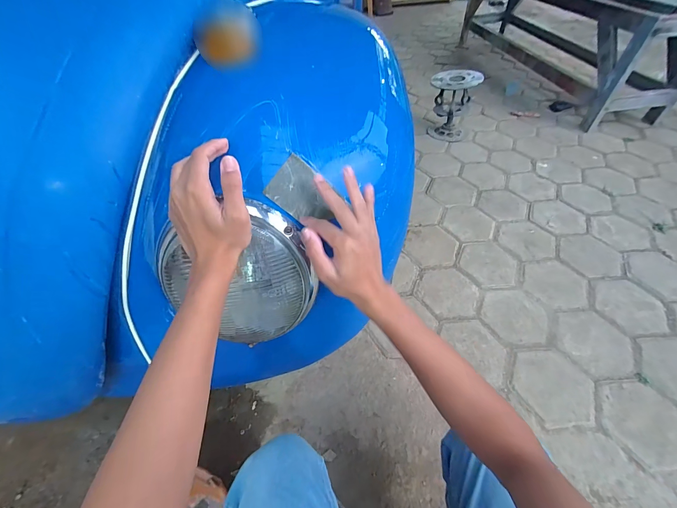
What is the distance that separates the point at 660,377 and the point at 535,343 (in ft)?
0.952

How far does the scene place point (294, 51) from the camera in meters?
0.503

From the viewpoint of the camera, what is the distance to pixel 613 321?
884 millimetres

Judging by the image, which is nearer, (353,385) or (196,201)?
(196,201)

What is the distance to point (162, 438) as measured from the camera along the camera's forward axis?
23.2cm

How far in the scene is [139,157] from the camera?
0.420 metres

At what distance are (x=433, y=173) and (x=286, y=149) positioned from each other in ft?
3.741

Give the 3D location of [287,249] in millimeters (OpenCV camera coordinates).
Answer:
(-69, -6, 399)

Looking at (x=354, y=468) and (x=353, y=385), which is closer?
(x=354, y=468)

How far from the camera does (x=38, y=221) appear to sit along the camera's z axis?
37.7 centimetres

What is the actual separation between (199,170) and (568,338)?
3.362ft

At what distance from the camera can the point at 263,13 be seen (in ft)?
1.613

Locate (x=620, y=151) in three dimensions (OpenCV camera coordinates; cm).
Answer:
(153.2, -55.8, 160.4)

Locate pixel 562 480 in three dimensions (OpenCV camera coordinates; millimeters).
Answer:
(219, 222, 289)

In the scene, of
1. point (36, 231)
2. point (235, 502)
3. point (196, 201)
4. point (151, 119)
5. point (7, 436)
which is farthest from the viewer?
point (7, 436)

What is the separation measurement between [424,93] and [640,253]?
1.664 metres

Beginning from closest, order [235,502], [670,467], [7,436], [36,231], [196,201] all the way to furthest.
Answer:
[196,201] → [36,231] → [235,502] → [670,467] → [7,436]

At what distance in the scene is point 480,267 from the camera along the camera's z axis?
1.038 metres

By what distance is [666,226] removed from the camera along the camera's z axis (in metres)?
1.174

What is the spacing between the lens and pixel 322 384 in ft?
2.656

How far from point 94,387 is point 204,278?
40.3cm

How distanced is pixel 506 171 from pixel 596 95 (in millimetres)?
854

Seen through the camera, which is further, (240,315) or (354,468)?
(354,468)
